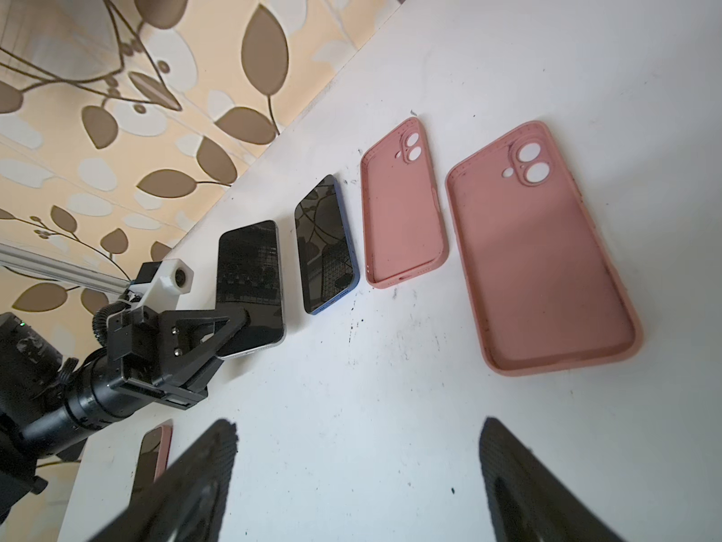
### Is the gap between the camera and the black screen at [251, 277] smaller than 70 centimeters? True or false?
true

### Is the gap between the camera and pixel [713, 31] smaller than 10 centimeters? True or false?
false

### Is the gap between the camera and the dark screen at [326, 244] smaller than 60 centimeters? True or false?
true

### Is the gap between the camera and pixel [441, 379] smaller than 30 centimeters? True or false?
true

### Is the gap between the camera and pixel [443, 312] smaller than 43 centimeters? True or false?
true

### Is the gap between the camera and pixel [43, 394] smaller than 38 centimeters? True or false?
true

